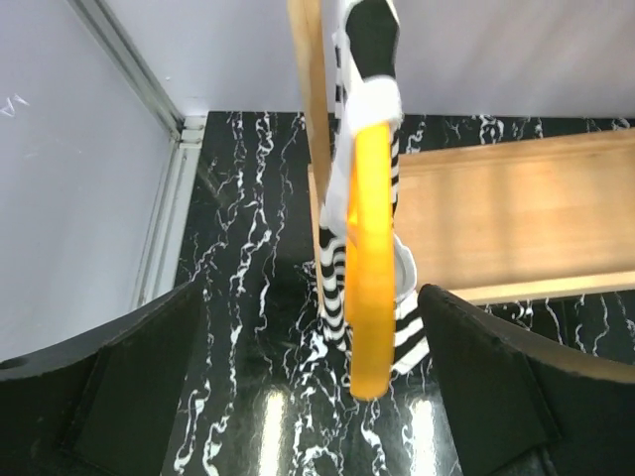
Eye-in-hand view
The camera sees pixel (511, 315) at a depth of 56.1cm.
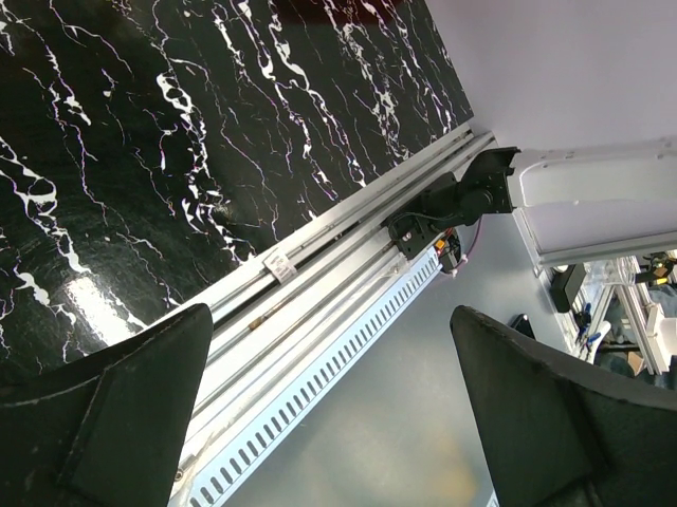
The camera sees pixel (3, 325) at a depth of 29.3cm.
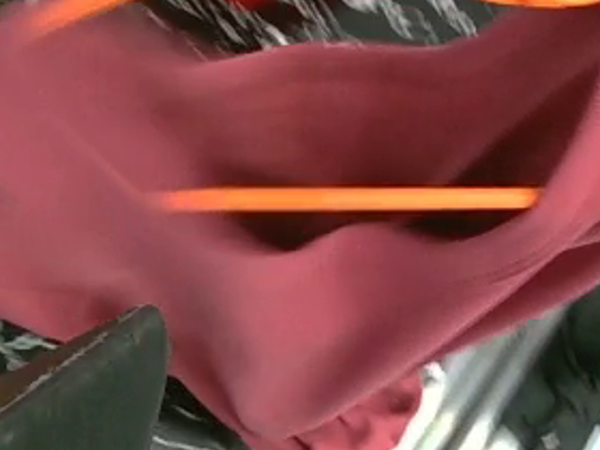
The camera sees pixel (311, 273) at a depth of 30.5cm.
